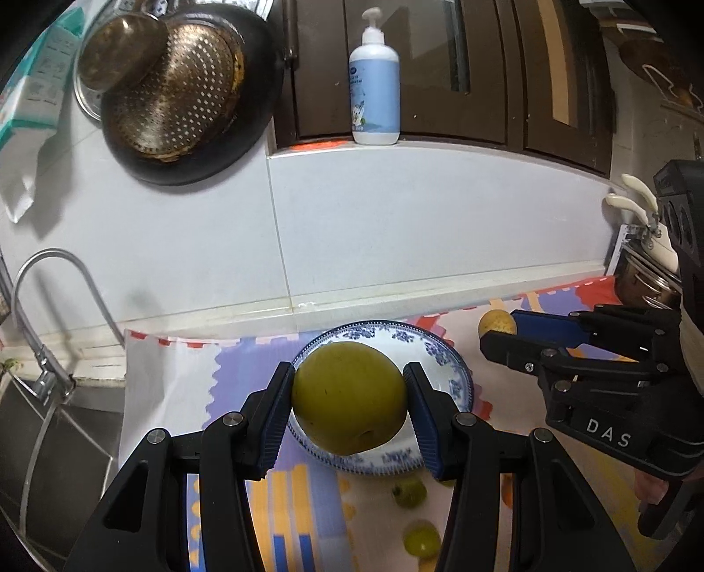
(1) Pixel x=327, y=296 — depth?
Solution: Roughly 37.5 cm.
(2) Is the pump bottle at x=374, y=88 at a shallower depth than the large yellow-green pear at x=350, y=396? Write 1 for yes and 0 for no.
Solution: 0
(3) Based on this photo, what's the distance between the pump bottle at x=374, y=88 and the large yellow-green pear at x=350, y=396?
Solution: Just about 31.0 cm.
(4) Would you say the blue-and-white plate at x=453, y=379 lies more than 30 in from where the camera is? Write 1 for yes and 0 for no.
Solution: 0
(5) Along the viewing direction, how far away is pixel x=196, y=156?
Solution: It's roughly 21.5 cm from the lens.
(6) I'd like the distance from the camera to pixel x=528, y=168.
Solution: It's roughly 30.3 cm from the lens.
